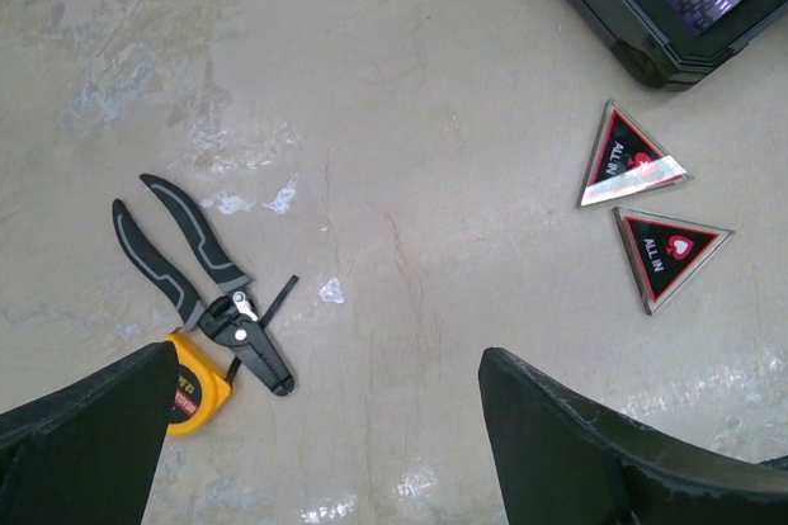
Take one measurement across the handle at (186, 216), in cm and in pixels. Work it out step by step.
Actual size: about 9.2 cm
Edge pixels: (159, 178), (237, 288)
Apparent size = sqrt((237 - 159)^2 + (288 - 178)^2) = 135 px
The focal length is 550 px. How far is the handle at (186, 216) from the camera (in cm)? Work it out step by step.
Depth = focal length * actual size / apparent size = 550 * 9.2 / 135 = 37.5 cm
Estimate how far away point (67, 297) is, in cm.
38.6
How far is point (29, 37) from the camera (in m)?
0.394
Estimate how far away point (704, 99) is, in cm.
33.9
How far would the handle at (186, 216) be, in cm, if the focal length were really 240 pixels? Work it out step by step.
Depth = focal length * actual size / apparent size = 240 * 9.2 / 135 = 16.4 cm
